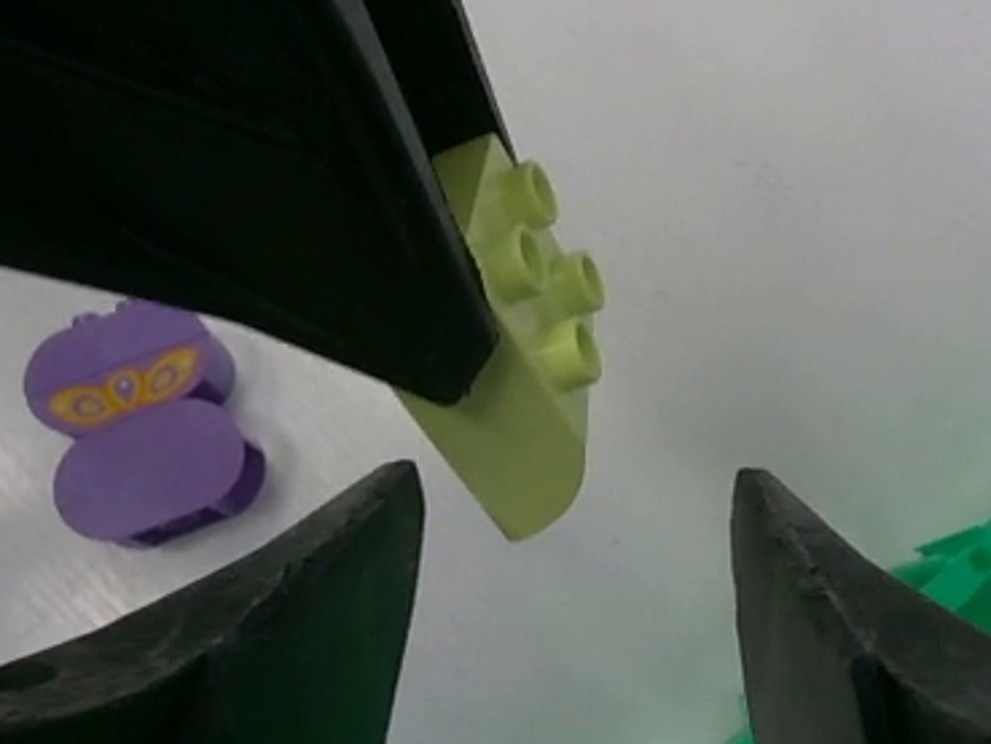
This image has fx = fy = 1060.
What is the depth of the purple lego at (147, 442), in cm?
36.3
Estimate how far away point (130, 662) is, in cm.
8.0
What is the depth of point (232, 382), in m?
0.384
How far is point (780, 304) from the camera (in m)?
0.410
